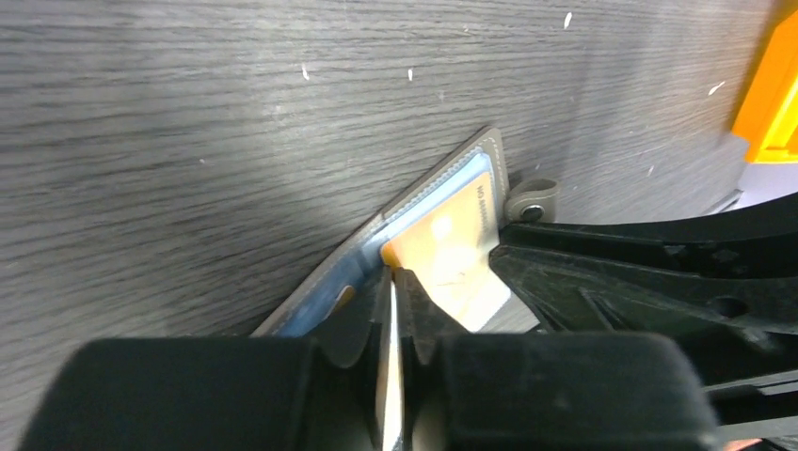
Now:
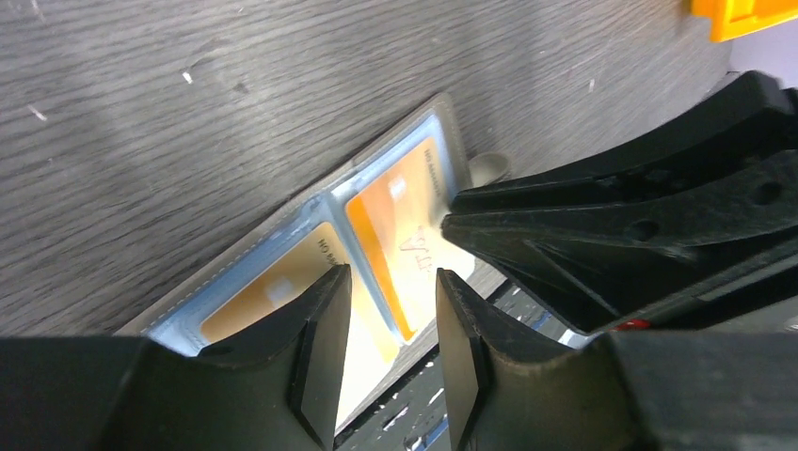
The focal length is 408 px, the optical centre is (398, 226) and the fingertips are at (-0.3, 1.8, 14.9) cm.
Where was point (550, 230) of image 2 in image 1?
[623, 285]
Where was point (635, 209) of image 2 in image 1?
[718, 285]
